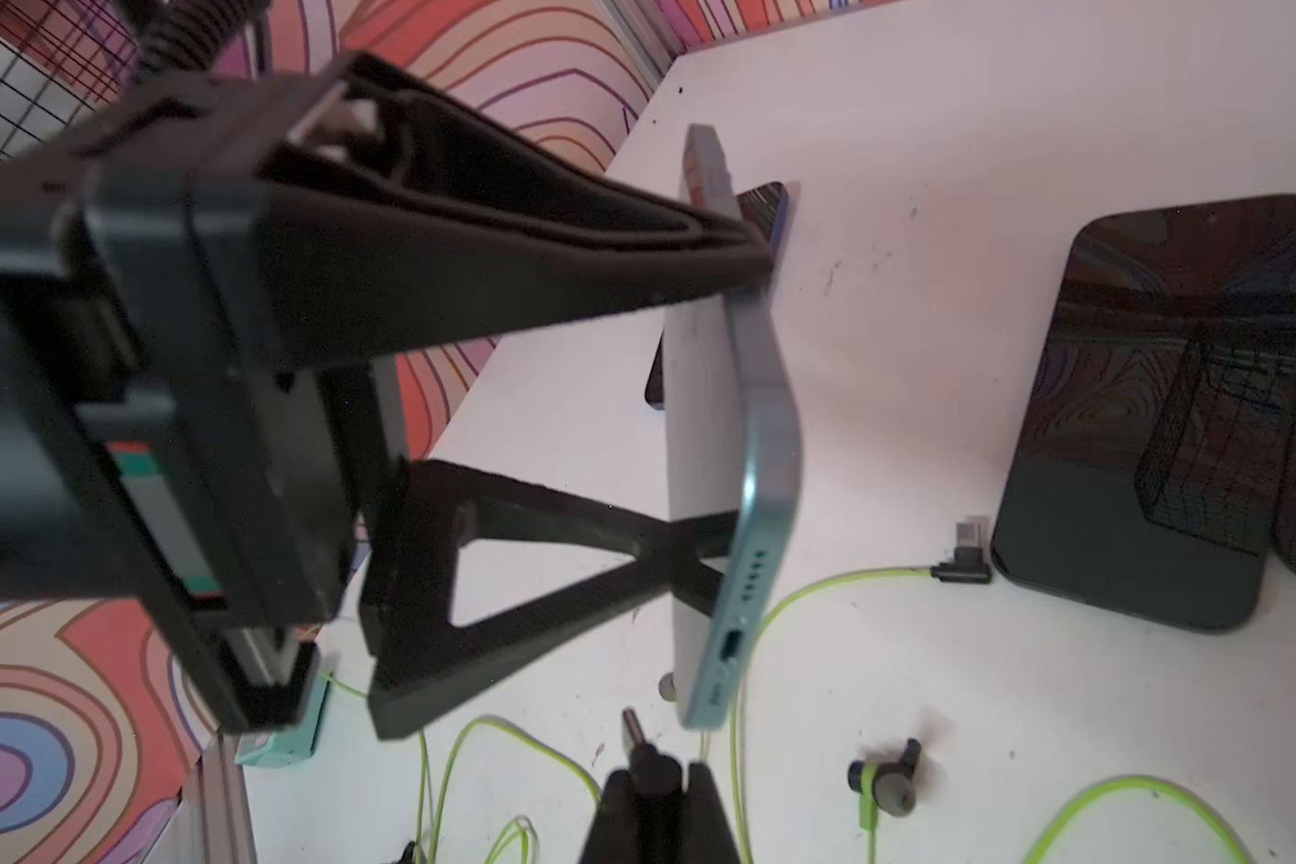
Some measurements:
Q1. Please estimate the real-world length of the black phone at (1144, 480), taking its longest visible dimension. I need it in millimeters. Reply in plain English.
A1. The estimate for the length of the black phone at (1144, 480) is 154 millimeters.

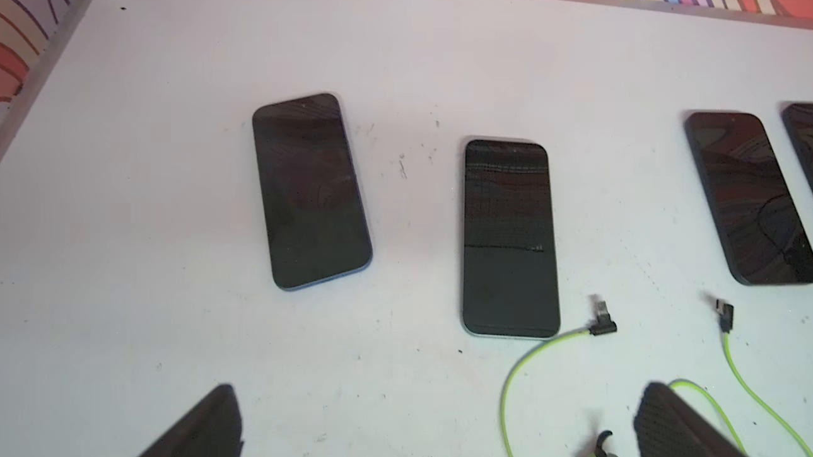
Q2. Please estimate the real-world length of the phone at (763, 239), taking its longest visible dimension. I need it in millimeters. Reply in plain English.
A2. The estimate for the length of the phone at (763, 239) is 146 millimeters.

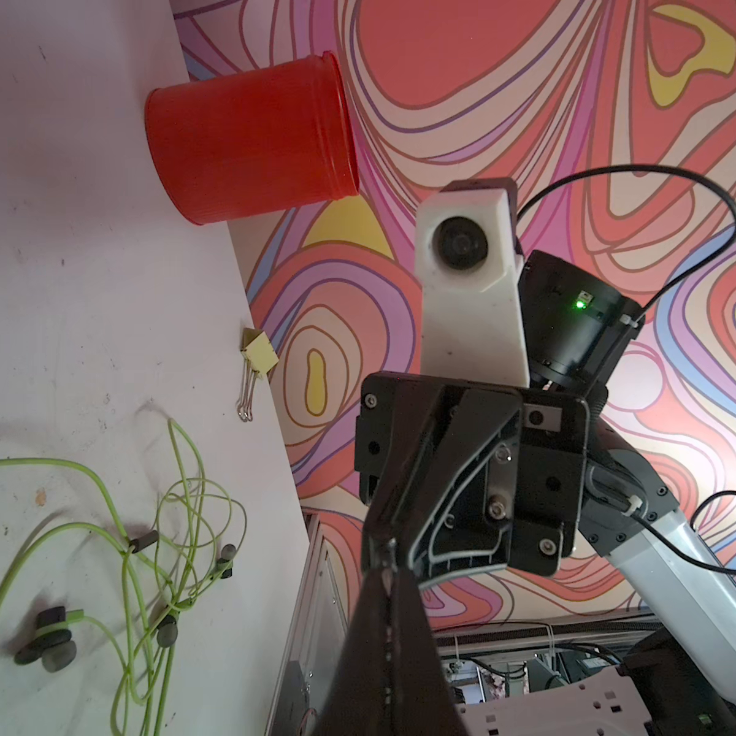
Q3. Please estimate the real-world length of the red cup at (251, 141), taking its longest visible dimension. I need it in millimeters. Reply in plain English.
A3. The estimate for the length of the red cup at (251, 141) is 158 millimeters.

